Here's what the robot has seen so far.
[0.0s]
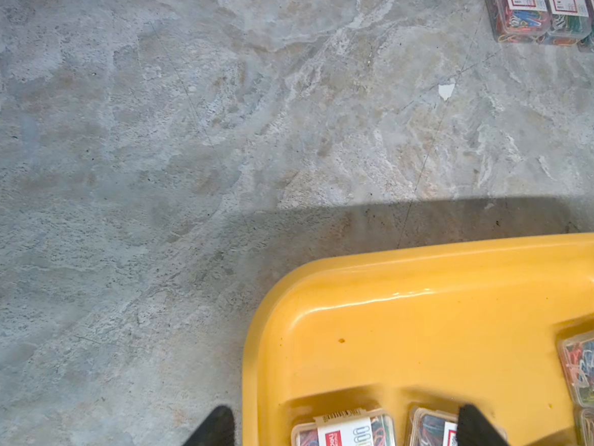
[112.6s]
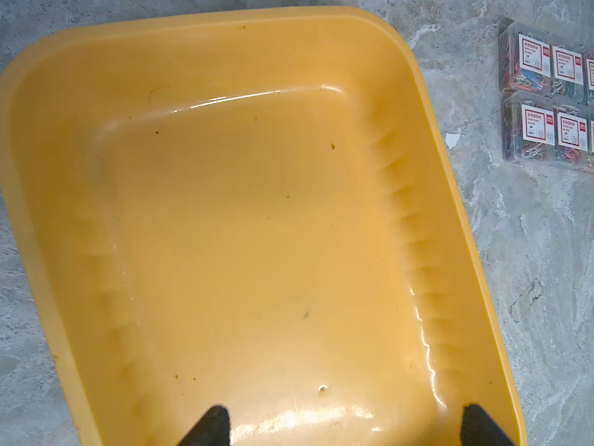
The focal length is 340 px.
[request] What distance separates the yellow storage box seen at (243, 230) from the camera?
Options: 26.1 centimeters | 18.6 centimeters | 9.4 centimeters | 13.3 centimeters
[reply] 26.1 centimeters
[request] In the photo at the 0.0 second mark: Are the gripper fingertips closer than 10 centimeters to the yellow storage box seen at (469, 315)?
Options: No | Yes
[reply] No
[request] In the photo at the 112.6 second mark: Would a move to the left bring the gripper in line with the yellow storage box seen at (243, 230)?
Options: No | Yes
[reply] Yes
